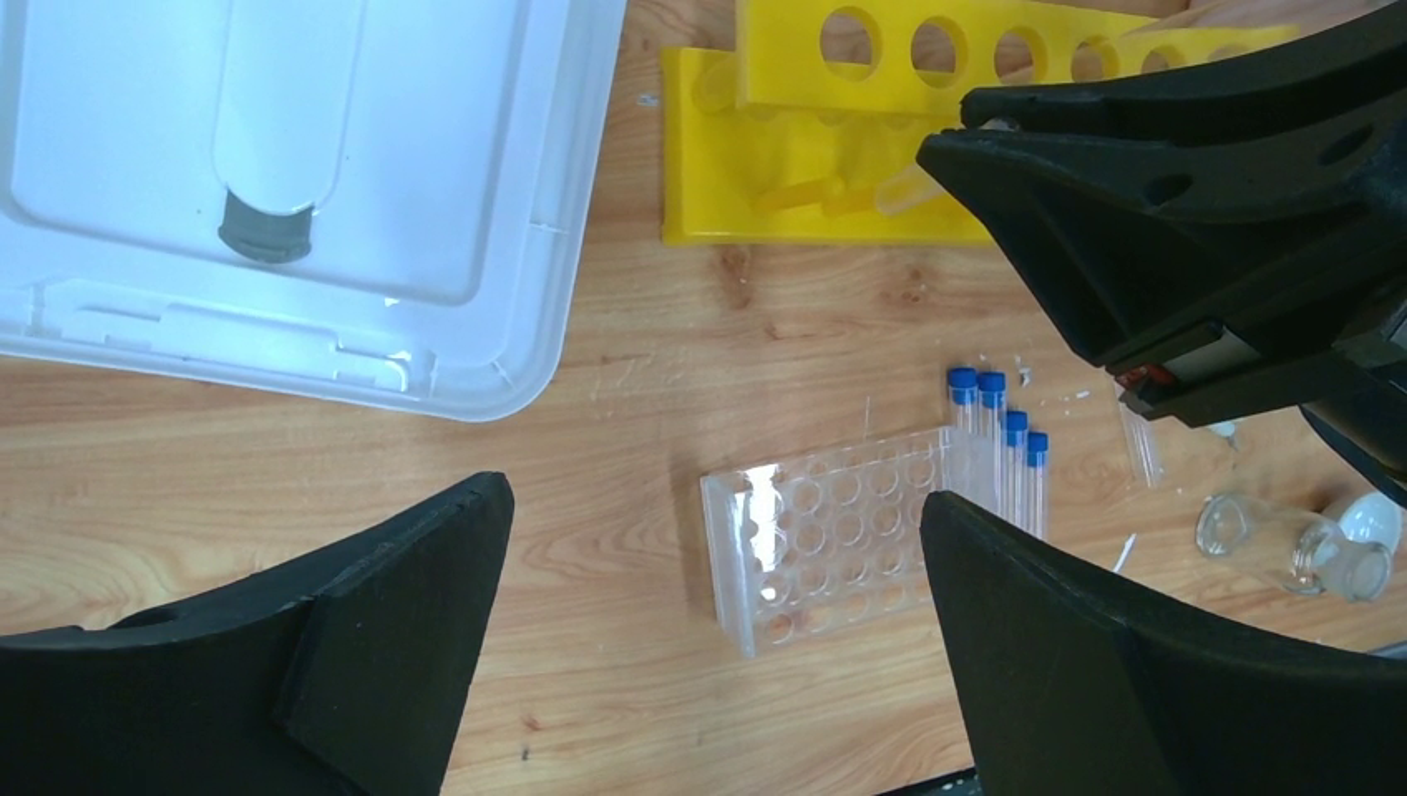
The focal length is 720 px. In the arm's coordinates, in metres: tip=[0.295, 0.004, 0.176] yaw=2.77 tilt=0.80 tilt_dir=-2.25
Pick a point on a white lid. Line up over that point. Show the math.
White lid: at (402, 116)
Where the gripper would land: (600, 401)
Gap right in the image ≈ -0.074 m
Gap up in the image ≈ 0.108 m
Image right, in the arm's axes = (cos(yaw), sin(yaw)) = (cos(2.77), sin(2.77)) = (-0.932, 0.363)
Image up, in the arm's axes = (-sin(yaw), cos(yaw)) = (-0.363, -0.932)
Move = gap right · image right + gap up · image up = -0.074 · (-0.932, 0.363) + 0.108 · (-0.363, -0.932) = (0.030, -0.128) m
Target = tip + move = (0.295, 0.004) + (0.030, -0.128) = (0.325, -0.124) m
Length of the move = √(0.030² + (-0.128)²) = 0.131 m
Lined up before the move (within 0.02 m)? 0.131 ≥ 0.02, so no
